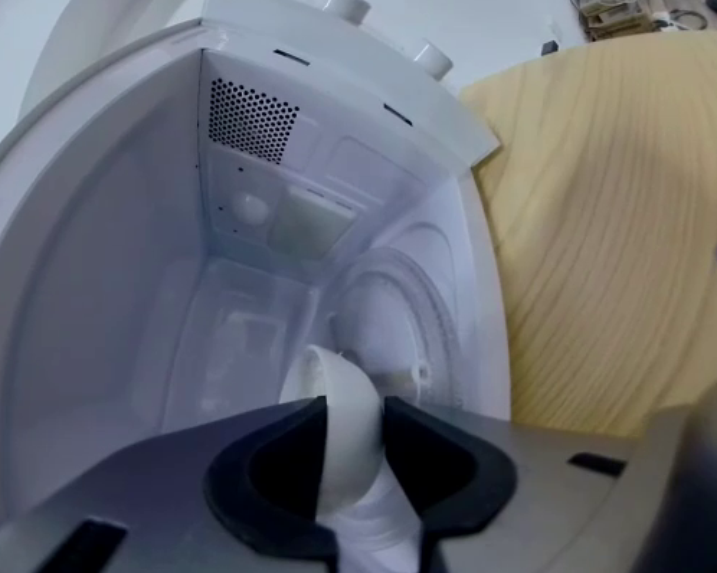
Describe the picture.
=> A gripper with black fingers holds a white bowl at the opening of a white microwave, next to a light wooden surface.
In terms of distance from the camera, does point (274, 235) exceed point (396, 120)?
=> yes
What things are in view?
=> An open white microwave, a white bowl, black gripper fingers, a light wooden surface and some clutter in the top right corner.
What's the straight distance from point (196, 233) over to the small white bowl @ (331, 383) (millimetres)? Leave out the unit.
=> 230
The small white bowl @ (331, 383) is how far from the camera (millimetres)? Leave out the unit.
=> 100
